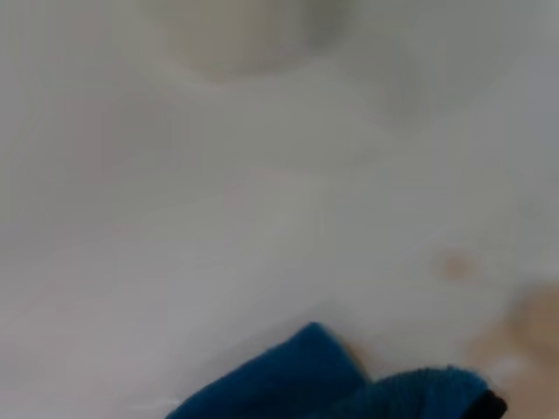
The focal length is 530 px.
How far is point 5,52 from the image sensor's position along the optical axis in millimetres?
268

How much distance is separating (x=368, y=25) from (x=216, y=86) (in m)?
0.075

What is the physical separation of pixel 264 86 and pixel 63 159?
0.098 m

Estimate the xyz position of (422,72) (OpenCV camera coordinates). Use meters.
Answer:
(0.061, -0.061, 0.235)

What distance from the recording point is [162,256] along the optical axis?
22.4 centimetres

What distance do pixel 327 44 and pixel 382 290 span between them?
11.6cm

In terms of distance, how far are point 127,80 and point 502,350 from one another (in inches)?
7.89

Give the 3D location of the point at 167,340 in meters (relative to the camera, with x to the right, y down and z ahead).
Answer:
(-0.047, 0.052, 0.213)

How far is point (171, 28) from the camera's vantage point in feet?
0.850

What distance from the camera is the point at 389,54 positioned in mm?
240

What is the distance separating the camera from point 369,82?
23.7cm

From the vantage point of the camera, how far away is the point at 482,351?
0.650 ft

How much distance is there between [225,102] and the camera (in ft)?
0.798

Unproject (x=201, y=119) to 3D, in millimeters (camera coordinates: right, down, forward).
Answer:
(-39, -42, 242)

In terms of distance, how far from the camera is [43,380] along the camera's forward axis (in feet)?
0.703

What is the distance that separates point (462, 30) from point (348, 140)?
0.073 metres

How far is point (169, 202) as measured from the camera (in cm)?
23.2

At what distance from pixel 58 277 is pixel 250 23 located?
0.145m
